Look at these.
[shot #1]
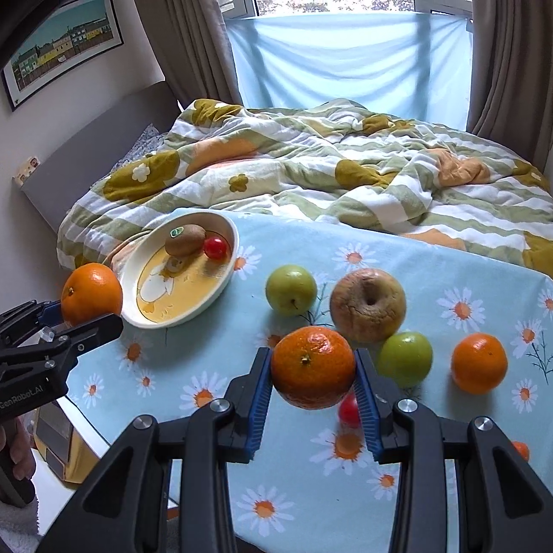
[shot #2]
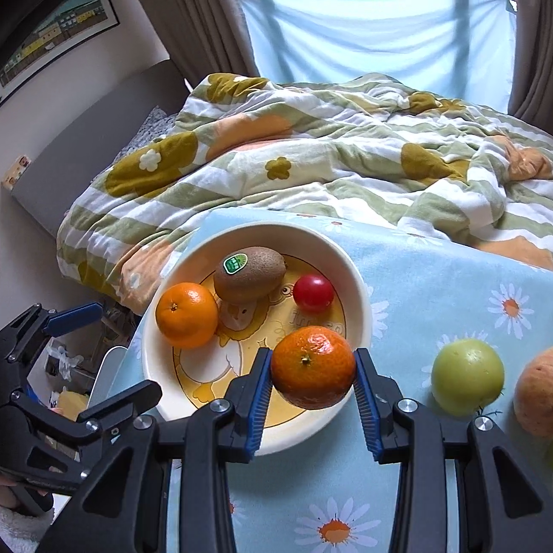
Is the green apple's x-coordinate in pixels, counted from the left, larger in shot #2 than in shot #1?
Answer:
Yes
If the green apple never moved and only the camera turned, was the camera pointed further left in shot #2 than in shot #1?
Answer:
Yes
